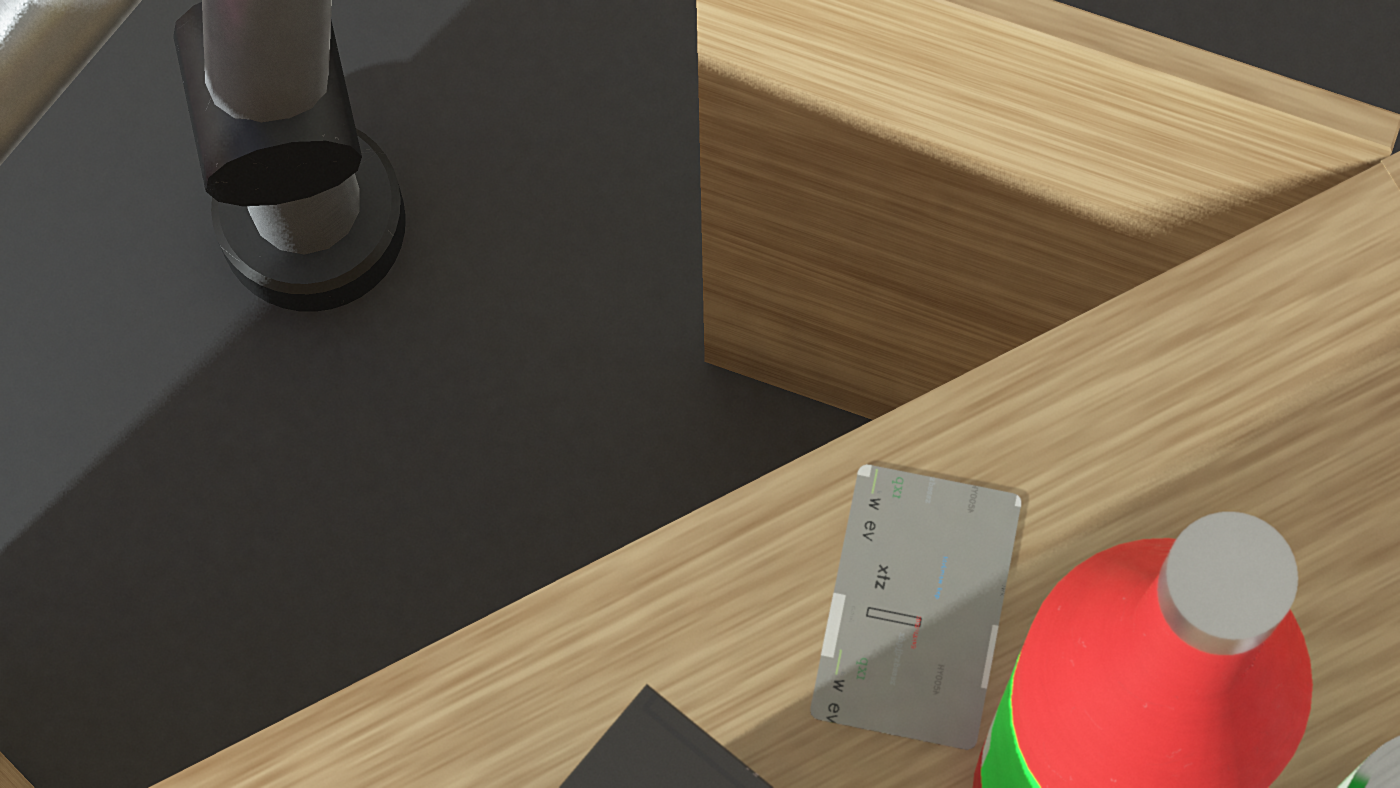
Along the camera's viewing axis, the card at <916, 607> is 3.5 ft out.
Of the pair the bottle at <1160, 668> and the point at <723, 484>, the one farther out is the point at <723, 484>.
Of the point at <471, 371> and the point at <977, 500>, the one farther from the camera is the point at <471, 371>.
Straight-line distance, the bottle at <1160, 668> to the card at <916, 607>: 0.9 ft.
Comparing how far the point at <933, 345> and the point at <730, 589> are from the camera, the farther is the point at <933, 345>.
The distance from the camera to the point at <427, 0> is 5.5 ft.
